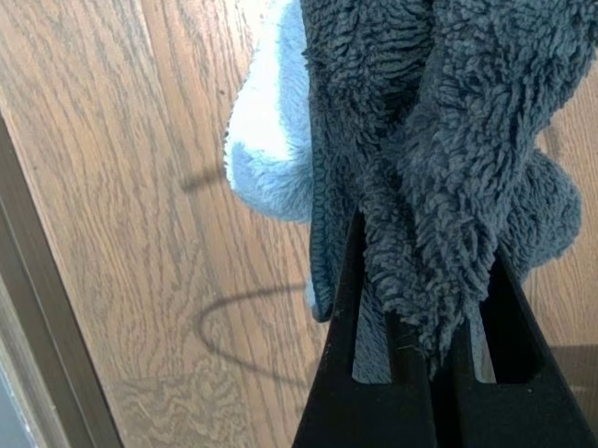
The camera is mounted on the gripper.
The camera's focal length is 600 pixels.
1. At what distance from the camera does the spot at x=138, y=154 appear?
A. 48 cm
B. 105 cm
A. 48 cm
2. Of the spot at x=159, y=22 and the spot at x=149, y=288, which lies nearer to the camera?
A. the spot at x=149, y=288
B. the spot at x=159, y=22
B. the spot at x=159, y=22
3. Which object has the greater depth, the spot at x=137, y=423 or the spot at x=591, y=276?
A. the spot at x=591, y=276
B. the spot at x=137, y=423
B. the spot at x=137, y=423
